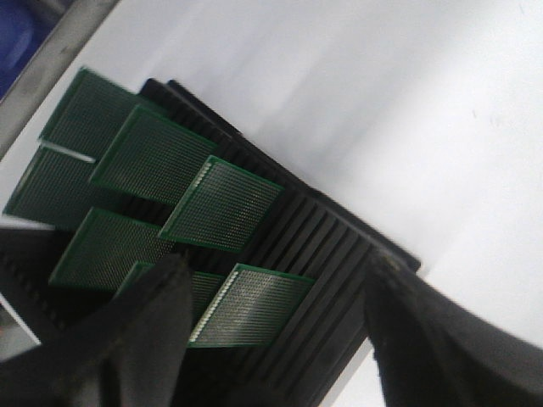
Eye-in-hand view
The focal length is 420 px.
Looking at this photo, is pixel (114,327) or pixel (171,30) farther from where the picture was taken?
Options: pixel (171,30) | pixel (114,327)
pixel (171,30)
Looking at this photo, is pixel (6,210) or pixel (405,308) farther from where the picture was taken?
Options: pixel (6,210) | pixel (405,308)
pixel (6,210)
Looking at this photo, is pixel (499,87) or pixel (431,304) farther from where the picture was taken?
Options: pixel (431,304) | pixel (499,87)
pixel (499,87)
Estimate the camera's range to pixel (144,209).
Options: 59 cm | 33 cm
33 cm
